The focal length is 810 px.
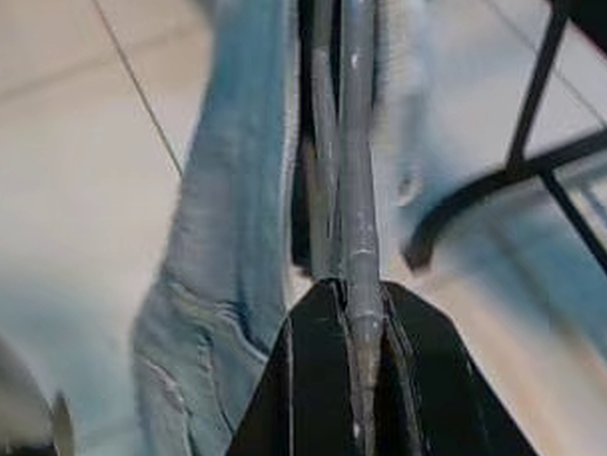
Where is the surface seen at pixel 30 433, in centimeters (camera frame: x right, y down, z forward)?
(-17.1, 12.8, 50.7)

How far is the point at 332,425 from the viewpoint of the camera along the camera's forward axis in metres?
0.07

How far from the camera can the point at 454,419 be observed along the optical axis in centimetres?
7.5

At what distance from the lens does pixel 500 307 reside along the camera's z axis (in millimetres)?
929

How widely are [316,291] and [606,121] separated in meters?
1.08

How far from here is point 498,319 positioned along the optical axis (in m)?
0.92

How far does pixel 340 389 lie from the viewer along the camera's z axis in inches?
3.12

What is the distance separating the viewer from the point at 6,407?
0.48 metres

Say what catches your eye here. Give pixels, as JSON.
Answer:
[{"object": "wire", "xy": [354, 127]}]

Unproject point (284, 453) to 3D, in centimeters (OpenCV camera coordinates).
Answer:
(-0.2, 2.0, 7.3)

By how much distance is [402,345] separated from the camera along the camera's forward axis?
84mm

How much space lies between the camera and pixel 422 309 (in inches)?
3.57
